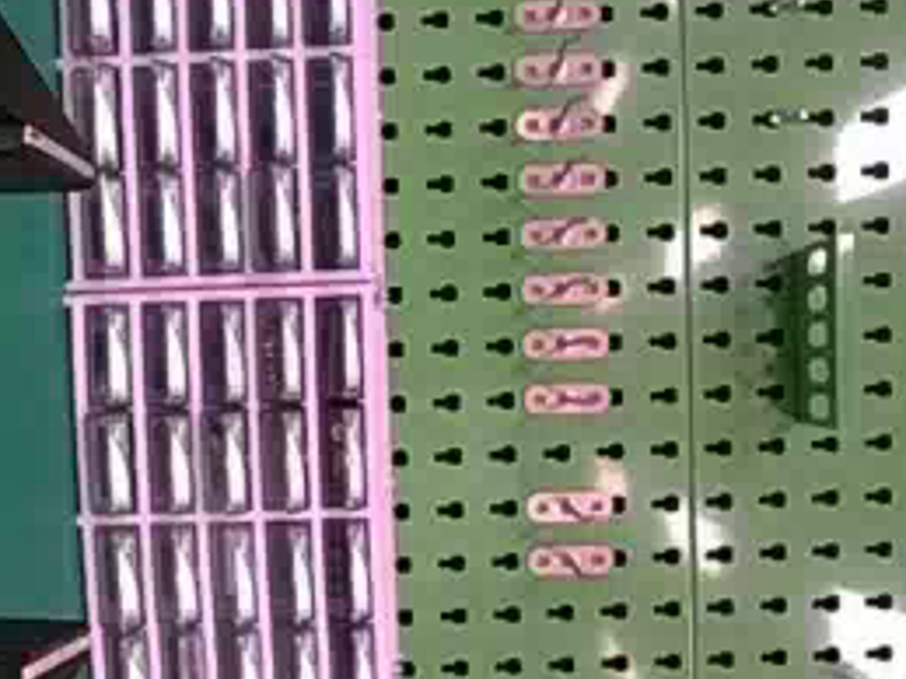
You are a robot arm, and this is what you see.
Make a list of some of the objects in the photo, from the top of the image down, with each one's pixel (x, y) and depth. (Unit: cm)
- pink plastic hook plate: [540, 68]; 68.5 cm
- shiny metal part: [96, 89]; 54.0 cm
- pink plastic hook plate: [582, 120]; 68.8 cm
- pink plastic hook plate: [568, 176]; 69.0 cm
- pink plastic hook plate: [557, 232]; 69.1 cm
- pink plastic hook plate: [557, 288]; 69.3 cm
- pink plastic hook plate: [540, 344]; 69.5 cm
- shiny metal part: [110, 358]; 54.6 cm
- pink plastic hook plate: [571, 400]; 69.4 cm
- shiny metal part: [113, 449]; 54.5 cm
- shiny metal part: [176, 477]; 55.0 cm
- pink plastic hook plate: [554, 505]; 69.9 cm
- shiny metal part: [358, 537]; 55.3 cm
- shiny metal part: [120, 551]; 55.1 cm
- pink plastic hook plate: [543, 561]; 70.0 cm

